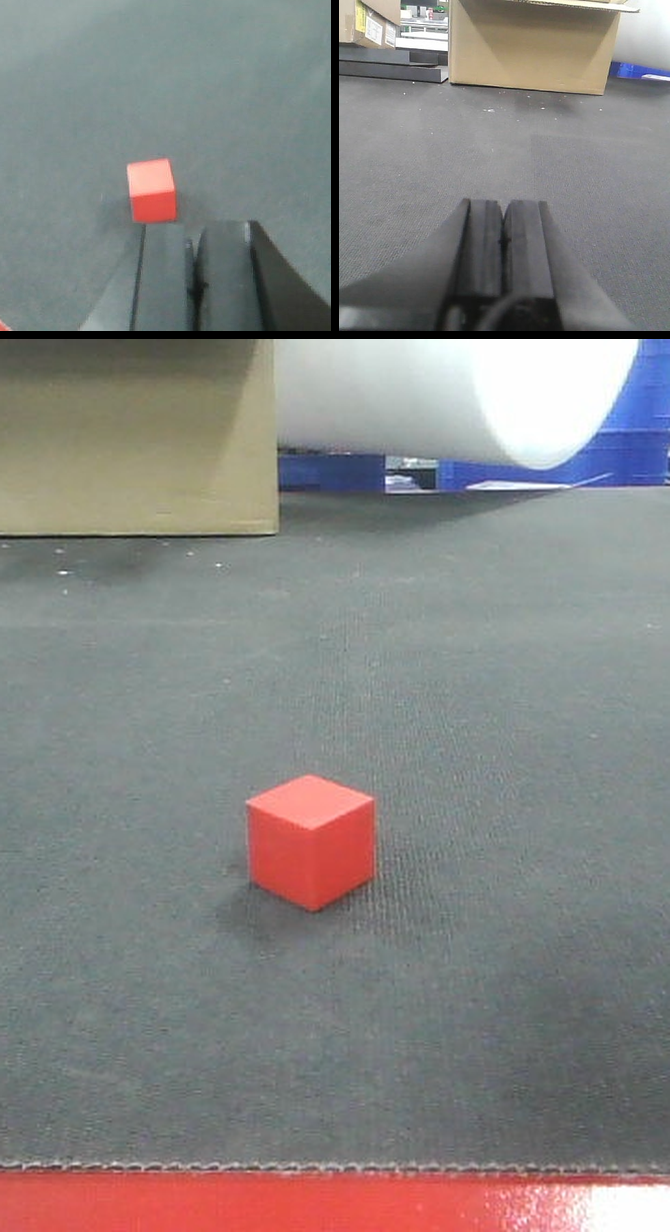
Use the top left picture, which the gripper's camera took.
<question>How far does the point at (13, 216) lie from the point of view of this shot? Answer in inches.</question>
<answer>about 17.0in</answer>
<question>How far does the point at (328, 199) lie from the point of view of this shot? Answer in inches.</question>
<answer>about 16.7in</answer>
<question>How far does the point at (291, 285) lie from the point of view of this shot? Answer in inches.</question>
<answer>about 3.7in</answer>
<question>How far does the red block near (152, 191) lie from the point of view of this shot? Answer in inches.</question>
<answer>about 15.6in</answer>
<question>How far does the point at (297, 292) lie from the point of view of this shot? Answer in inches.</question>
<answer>about 3.6in</answer>
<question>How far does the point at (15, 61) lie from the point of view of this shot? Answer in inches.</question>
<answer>about 25.5in</answer>
